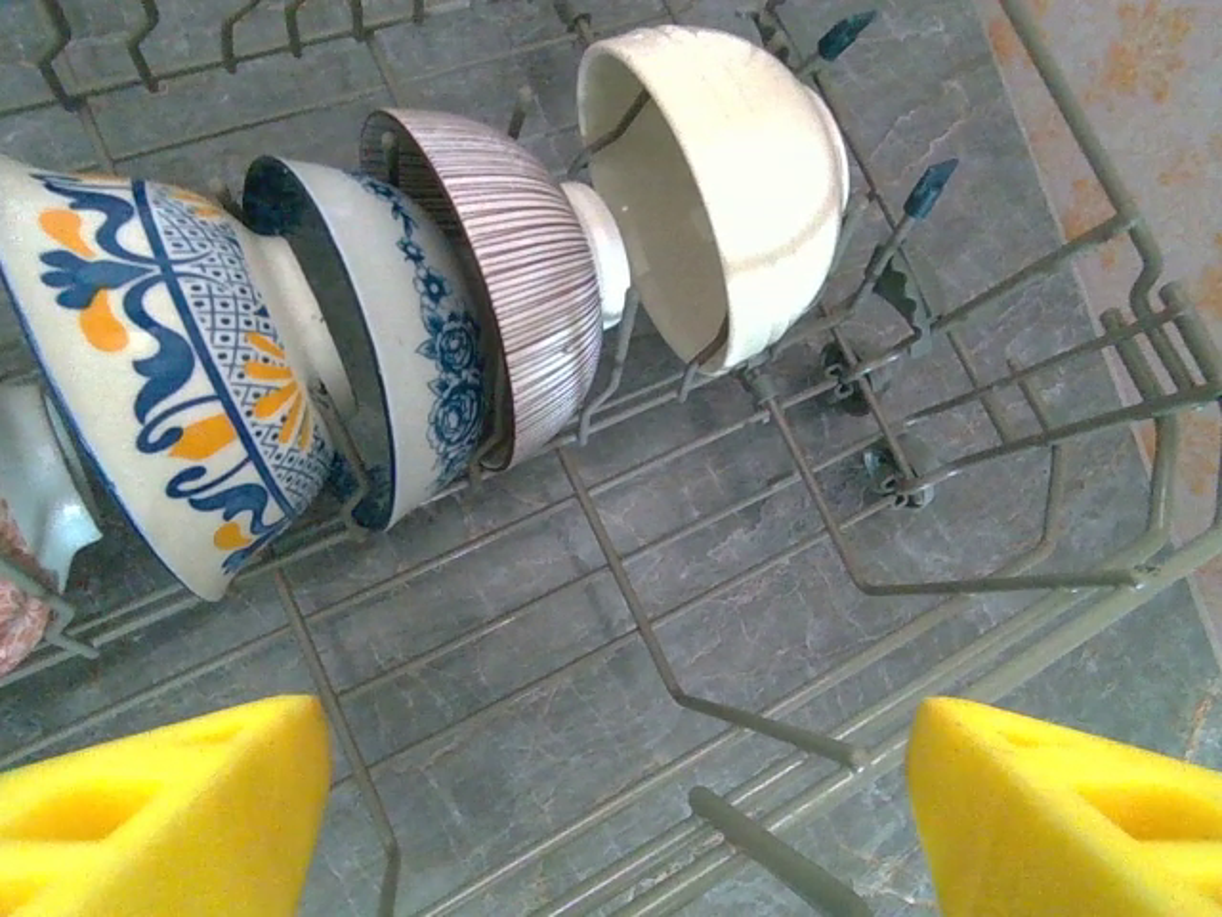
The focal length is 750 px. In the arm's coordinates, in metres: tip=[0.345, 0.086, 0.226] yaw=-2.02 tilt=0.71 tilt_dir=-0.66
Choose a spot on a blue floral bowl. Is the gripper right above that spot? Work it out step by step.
Blue floral bowl: pixel (392, 363)
Going straight down, the gripper lands at: (524, 667)
Offset right in the image ≈ -0.042 m
Offset up in the image ≈ 0.078 m
Image right, in the arm's axes = (cos(yaw), sin(yaw)) = (cos(-2.02), sin(-2.02)) = (-0.434, -0.901)
Image up, in the arm's axes = (-sin(yaw), cos(yaw)) = (0.901, -0.434)
Move = offset right × image right + offset up × image up = -0.042 × (-0.434, -0.901) + 0.078 × (0.901, -0.434) = (0.089, 0.004) m
Goal = tip + move = (0.345, 0.086) + (0.089, 0.004) = (0.434, 0.090) m
Distance to move = √(0.089² + 0.004²) = 0.089 m
Lined up (within 0.02 m)? 0.089 ≥ 0.02, so no
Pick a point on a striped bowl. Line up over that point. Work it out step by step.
Striped bowl: pixel (487, 268)
Going straight down, the gripper lands at: (524, 667)
Offset right in the image ≈ -0.020 m
Offset up in the image ≈ 0.099 m
Image right, in the arm's axes = (cos(yaw), sin(yaw)) = (cos(-2.02), sin(-2.02)) = (-0.434, -0.901)
Image up, in the arm's axes = (-sin(yaw), cos(yaw)) = (0.901, -0.434)
Move = offset right × image right + offset up × image up = -0.020 × (-0.434, -0.901) + 0.099 × (0.901, -0.434) = (0.098, -0.025) m
Goal = tip + move = (0.345, 0.086) + (0.098, -0.025) = (0.443, 0.061) m
Distance to move = √(0.098² + (-0.025)²) = 0.101 m
Already lined up (within 0.02 m)? 0.101 ≥ 0.02, so no
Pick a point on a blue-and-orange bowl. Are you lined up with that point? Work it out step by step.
Blue-and-orange bowl: pixel (153, 363)
Going straight down, the gripper lands at: (524, 667)
Offset right in the image ≈ -0.088 m
Offset up in the image ≈ 0.067 m
Image right, in the arm's axes = (cos(yaw), sin(yaw)) = (cos(-2.02), sin(-2.02)) = (-0.434, -0.901)
Image up, in the arm's axes = (-sin(yaw), cos(yaw)) = (0.901, -0.434)
Move = offset right × image right + offset up × image up = -0.088 × (-0.434, -0.901) + 0.067 × (0.901, -0.434) = (0.099, 0.050) m
Goal = tip + move = (0.345, 0.086) + (0.099, 0.050) = (0.444, 0.136) m
Distance to move = √(0.099² + 0.050²) = 0.111 m
Lined up (within 0.02 m)? 0.111 ≥ 0.02, so no
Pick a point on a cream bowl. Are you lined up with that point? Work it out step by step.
Cream bowl: pixel (736, 182)
Going straight down, the gripper lands at: (524, 667)
Offset right in the image ≈ 0.044 m
Offset up in the image ≈ 0.130 m
Image right, in the arm's axes = (cos(yaw), sin(yaw)) = (cos(-2.02), sin(-2.02)) = (-0.434, -0.901)
Image up, in the arm's axes = (-sin(yaw), cos(yaw)) = (0.901, -0.434)
Move = offset right × image right + offset up × image up = 0.044 × (-0.434, -0.901) + 0.130 × (0.901, -0.434) = (0.098, -0.096) m
Goal = tip + move = (0.345, 0.086) + (0.098, -0.096) = (0.443, -0.010) m
Distance to move = √(0.098² + (-0.096)²) = 0.137 m
Lined up (within 0.02 m)? 0.137 ≥ 0.02, so no
